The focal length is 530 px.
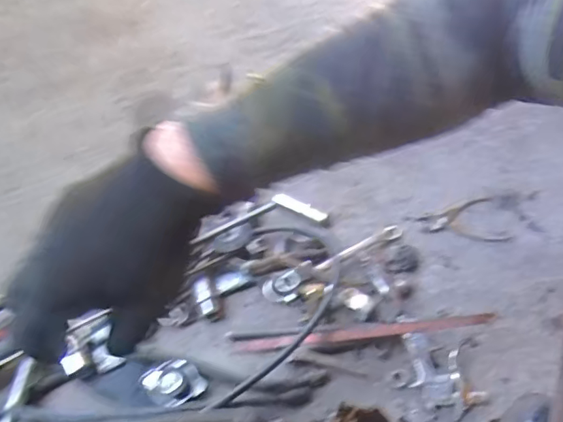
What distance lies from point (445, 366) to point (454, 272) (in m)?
0.14

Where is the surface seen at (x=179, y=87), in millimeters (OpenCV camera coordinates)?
(-167, -202, 916)

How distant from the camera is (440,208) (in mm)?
761

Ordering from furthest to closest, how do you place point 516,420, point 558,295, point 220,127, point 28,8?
point 28,8 → point 558,295 → point 516,420 → point 220,127

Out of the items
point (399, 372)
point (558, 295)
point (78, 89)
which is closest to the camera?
point (399, 372)

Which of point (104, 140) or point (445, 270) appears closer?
point (445, 270)

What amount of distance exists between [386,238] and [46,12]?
30.73 inches

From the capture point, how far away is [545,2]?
0.859 feet

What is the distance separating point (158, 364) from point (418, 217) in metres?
0.40

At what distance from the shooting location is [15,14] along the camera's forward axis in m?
1.06

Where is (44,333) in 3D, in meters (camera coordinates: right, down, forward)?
(-0.137, 0.072, 0.313)

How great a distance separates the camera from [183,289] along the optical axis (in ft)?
2.06

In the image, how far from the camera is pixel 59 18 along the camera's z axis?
103.8 cm

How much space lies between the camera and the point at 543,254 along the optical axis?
70.1 centimetres

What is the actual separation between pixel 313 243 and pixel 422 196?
0.678 ft

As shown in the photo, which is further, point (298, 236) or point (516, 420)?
point (298, 236)

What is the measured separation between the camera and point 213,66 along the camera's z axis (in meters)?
0.94

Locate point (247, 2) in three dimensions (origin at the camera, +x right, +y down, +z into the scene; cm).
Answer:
(-6.2, -40.3, 108.6)

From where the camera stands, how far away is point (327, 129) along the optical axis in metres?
0.30

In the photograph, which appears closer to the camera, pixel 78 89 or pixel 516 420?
pixel 516 420

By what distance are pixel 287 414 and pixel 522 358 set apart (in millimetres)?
290

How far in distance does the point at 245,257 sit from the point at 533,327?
1.201 feet

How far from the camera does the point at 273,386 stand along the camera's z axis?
55.8 centimetres
